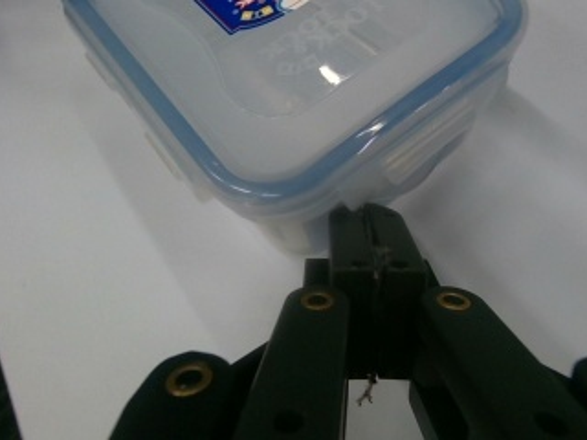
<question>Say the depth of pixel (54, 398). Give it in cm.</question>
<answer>12.3 cm</answer>
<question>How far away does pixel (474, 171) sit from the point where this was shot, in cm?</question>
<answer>13.0 cm</answer>
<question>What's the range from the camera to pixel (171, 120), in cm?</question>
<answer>9.9 cm</answer>
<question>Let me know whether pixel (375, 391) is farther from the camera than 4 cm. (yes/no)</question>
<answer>Yes</answer>
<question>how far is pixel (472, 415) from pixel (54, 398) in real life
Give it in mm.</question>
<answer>123 mm</answer>
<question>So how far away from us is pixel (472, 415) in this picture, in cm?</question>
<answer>4.8 cm</answer>
